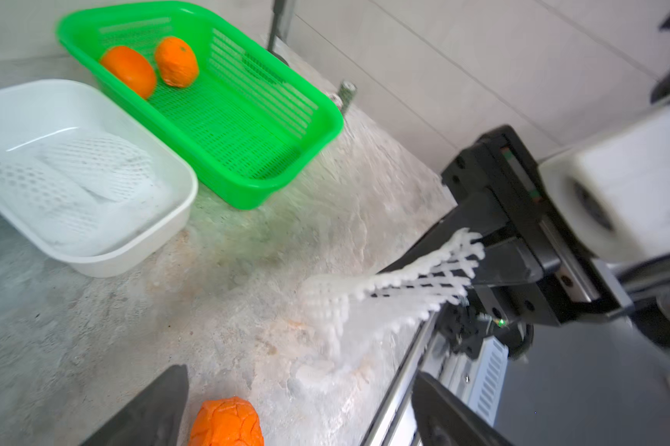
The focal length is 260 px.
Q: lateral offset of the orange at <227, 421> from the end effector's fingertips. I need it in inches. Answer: 2.4 left
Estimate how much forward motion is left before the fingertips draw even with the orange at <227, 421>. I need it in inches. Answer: 2.3
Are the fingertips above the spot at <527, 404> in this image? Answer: yes
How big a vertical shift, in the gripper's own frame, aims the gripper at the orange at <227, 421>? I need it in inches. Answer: 5.5 down
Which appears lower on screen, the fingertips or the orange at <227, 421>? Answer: the orange at <227, 421>
